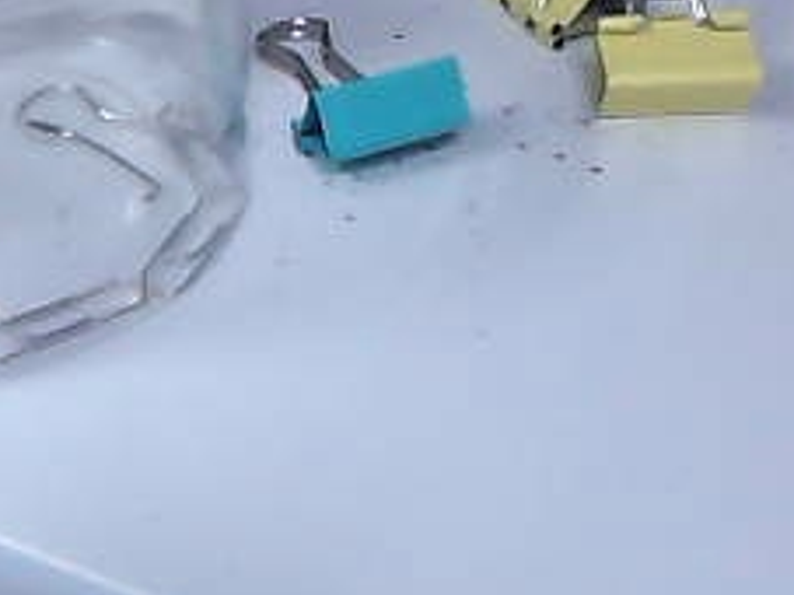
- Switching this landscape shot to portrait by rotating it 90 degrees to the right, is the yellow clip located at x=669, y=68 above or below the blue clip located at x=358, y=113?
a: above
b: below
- b
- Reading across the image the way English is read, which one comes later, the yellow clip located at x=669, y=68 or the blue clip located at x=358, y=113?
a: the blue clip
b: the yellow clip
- b
